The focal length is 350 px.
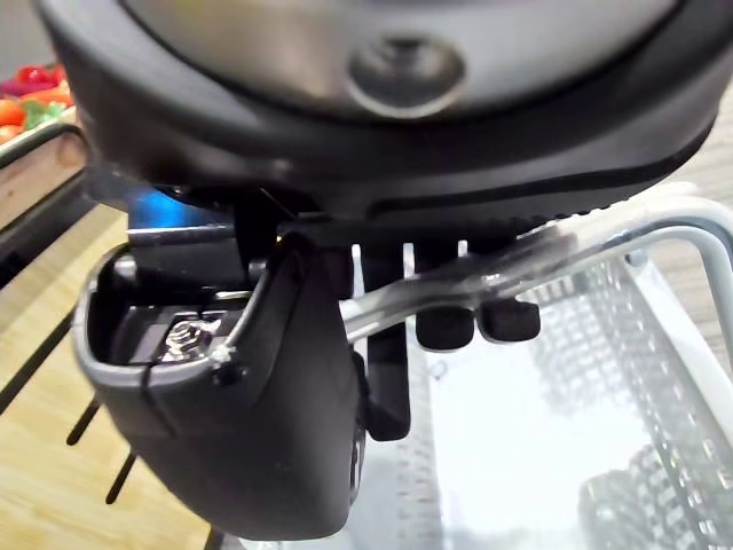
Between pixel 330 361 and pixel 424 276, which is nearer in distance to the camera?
pixel 330 361

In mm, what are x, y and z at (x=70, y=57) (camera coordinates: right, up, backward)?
(-39, 29, -44)

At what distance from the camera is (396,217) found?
6.2cm

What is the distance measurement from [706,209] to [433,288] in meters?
0.085

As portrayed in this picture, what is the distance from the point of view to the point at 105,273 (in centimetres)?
6.3

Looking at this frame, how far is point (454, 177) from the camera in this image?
0.053 meters

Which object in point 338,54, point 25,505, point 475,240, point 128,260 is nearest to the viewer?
point 338,54

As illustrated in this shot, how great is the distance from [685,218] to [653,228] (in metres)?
0.010

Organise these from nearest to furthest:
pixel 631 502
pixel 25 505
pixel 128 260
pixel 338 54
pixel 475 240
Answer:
pixel 338 54 < pixel 128 260 < pixel 475 240 < pixel 631 502 < pixel 25 505

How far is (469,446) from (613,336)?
182 millimetres

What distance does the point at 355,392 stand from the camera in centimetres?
8.8

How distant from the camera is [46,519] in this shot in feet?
1.395

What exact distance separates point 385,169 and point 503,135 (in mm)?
17

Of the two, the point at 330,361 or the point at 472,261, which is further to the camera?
the point at 472,261

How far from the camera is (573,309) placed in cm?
37.9

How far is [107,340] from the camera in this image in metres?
0.057

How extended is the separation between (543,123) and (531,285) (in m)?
0.070

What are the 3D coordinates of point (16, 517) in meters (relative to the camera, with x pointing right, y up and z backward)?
(-0.426, -0.284, -0.394)

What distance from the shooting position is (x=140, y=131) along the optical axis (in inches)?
1.93

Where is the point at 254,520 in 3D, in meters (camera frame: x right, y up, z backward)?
(-0.023, -0.048, -0.068)

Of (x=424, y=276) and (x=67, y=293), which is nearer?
(x=424, y=276)

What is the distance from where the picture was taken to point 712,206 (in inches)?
4.07

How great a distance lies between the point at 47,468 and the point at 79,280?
25.5 centimetres
